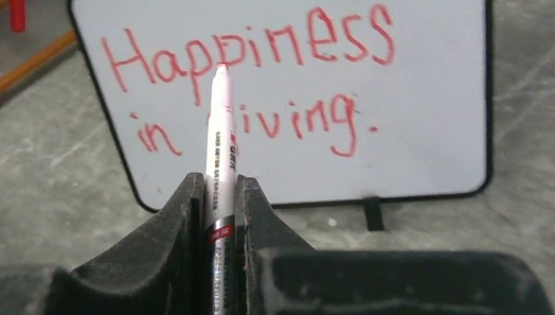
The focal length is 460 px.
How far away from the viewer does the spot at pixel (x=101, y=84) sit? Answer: About 36.4cm.
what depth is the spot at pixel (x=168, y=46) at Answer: It's roughly 33.9cm from the lens.
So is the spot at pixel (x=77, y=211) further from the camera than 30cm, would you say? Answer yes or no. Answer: yes
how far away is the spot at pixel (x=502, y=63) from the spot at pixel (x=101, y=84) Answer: Estimated: 35.7cm.
